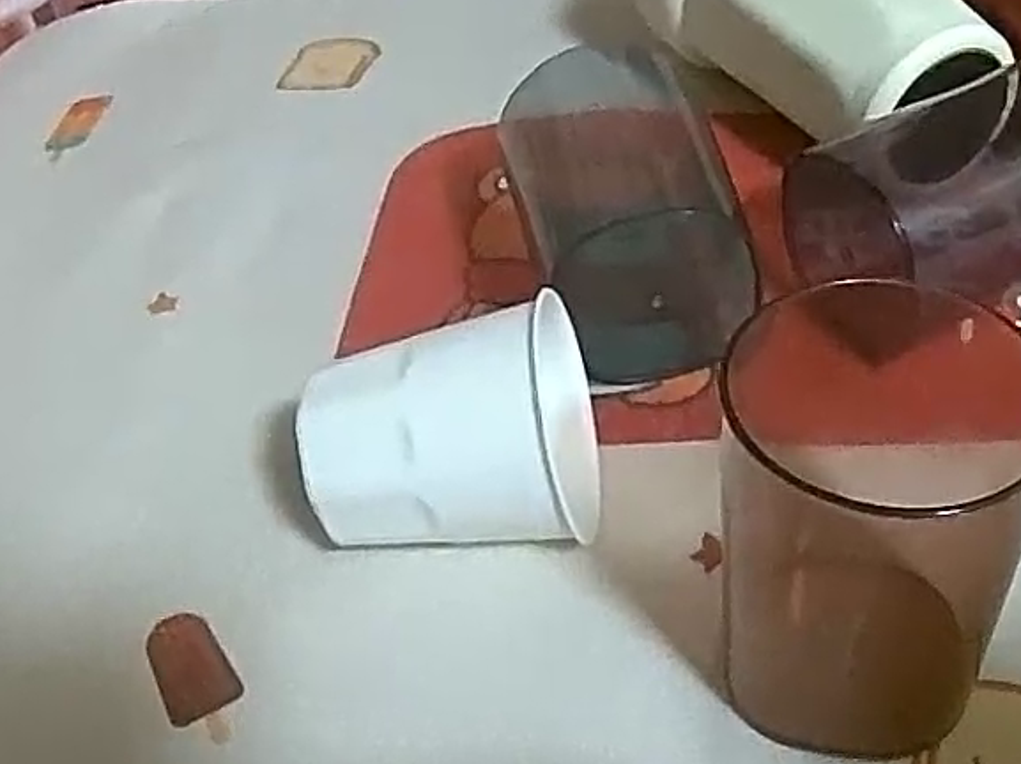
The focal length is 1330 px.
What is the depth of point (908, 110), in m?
0.357
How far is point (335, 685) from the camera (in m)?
0.311
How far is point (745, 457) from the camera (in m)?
0.236
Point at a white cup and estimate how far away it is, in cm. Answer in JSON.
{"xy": [455, 432], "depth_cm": 30.0}
